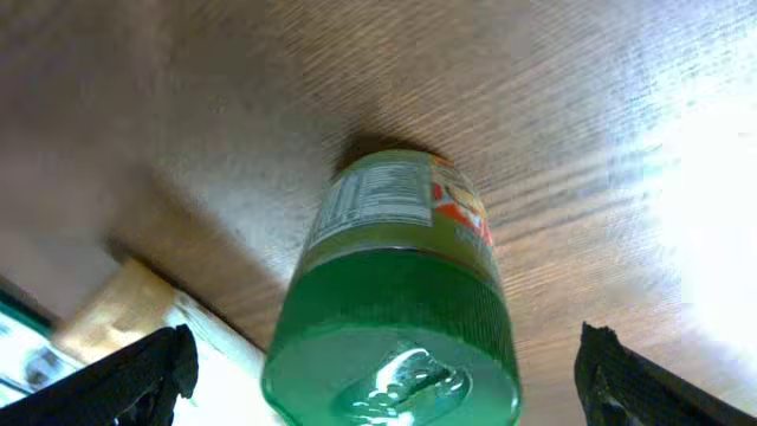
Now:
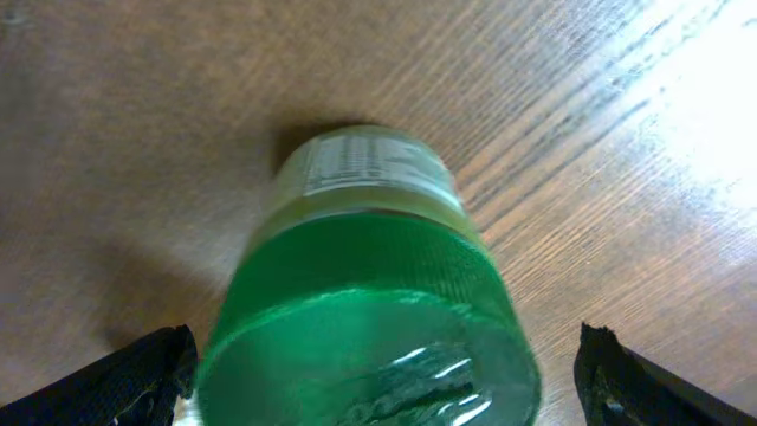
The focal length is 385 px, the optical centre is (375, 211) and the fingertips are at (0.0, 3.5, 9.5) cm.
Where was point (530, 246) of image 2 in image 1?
[537, 266]
